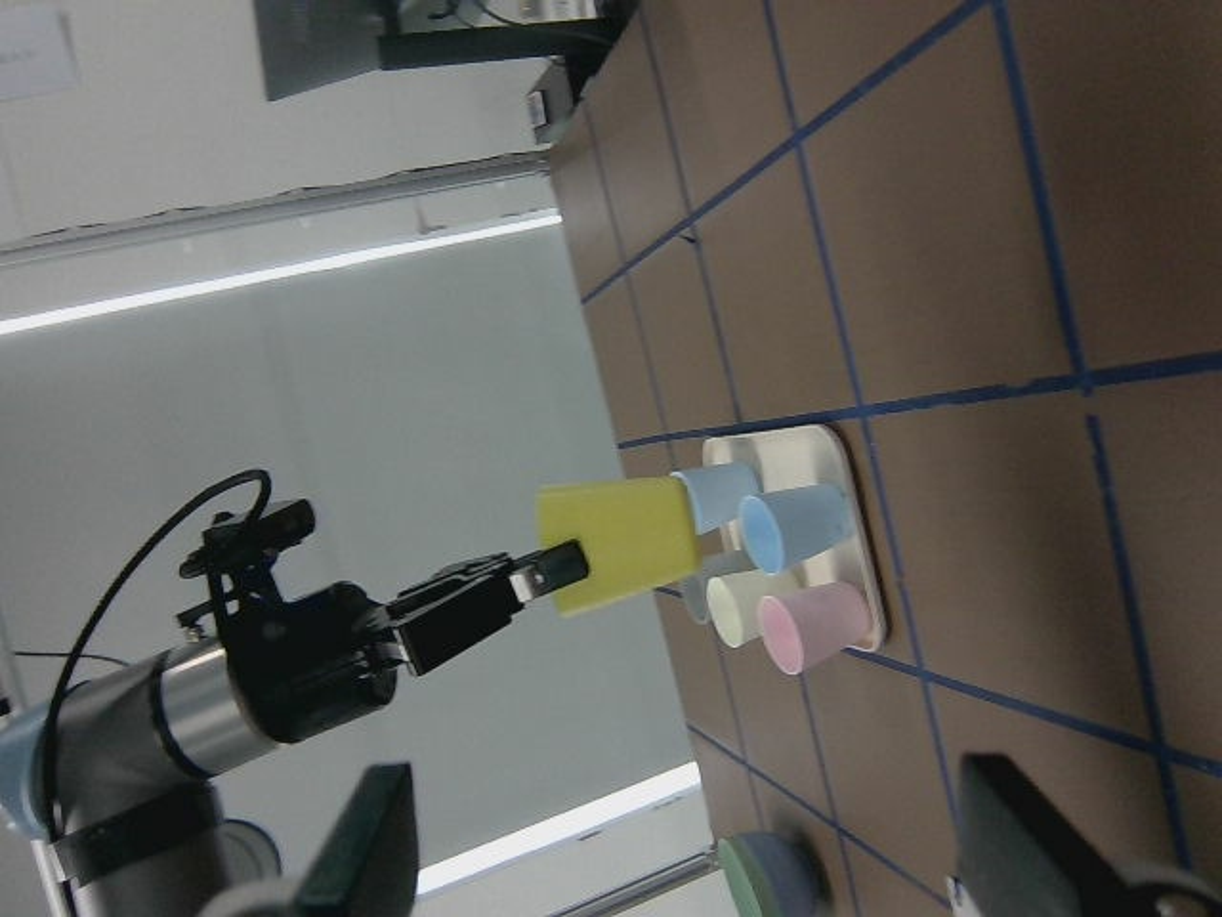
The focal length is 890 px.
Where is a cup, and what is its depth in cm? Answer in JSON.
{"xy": [791, 526], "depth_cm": 78.6}
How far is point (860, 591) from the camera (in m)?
0.832
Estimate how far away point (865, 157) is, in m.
0.672
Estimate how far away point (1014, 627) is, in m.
0.652
